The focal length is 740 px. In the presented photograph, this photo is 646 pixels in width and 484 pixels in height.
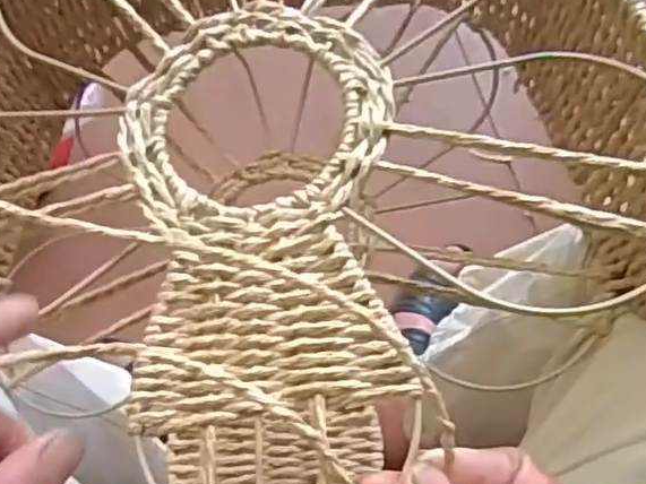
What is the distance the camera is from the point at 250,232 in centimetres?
30.2

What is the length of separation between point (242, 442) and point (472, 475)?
14.9 centimetres

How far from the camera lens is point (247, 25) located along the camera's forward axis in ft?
1.13

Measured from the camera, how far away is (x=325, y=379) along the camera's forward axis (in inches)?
10.82

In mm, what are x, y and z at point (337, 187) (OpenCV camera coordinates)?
(5, -20, 307)

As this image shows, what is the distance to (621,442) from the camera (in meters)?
0.33

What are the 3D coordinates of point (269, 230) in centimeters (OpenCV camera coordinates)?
(-2.2, -0.3, 30.1)

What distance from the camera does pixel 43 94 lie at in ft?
1.48

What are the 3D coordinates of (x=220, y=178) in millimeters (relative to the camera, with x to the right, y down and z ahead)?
(-62, -36, 443)

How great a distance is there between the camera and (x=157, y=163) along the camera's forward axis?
1.050ft

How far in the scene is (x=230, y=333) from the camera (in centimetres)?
28.6

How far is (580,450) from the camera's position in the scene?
345mm

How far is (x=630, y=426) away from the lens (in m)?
0.33
